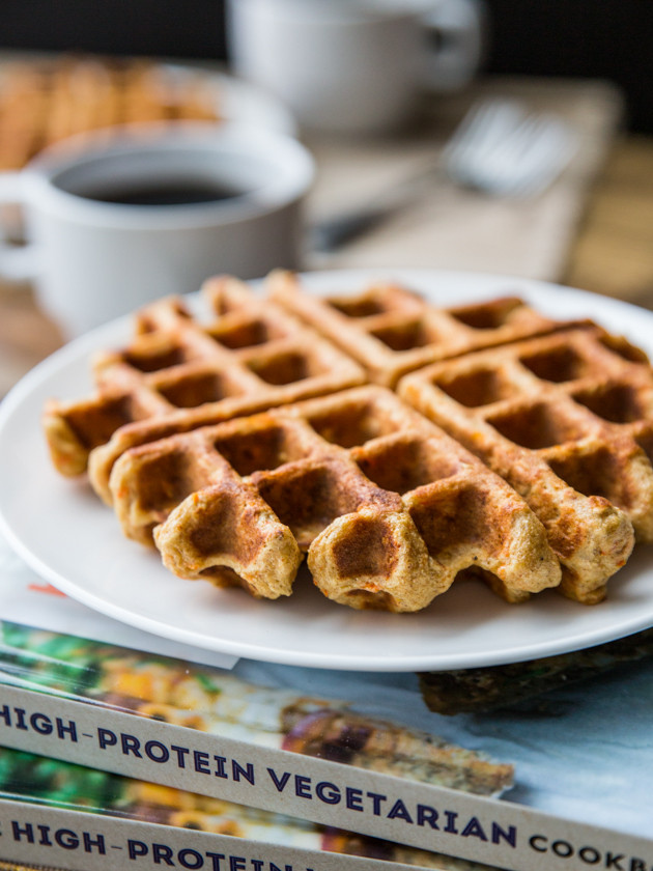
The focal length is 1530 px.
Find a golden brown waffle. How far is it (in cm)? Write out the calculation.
Pixel: (331, 504)
Edge pixels: (110, 479), (542, 529)
Span in pixels = sqrt((542 - 110)^2 + (529 - 479)^2) = 435 px
Actual span ≈ 11.7 cm
Distance = focal length * actual span / span in pixels = 1530 * 11.7 / 435 = 41.2 cm
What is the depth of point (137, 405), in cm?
45.2
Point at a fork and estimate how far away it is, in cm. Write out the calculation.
Pixel: (474, 165)
Edge pixels: (312, 235), (567, 125)
Span in pixels = sqrt((567 - 312)^2 + (235 - 125)^2) = 278 px
Actual span ≈ 12.2 cm
Distance = focal length * actual span / span in pixels = 1530 * 12.2 / 278 = 67.1 cm
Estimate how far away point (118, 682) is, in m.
0.403
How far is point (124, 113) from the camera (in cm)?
68.6
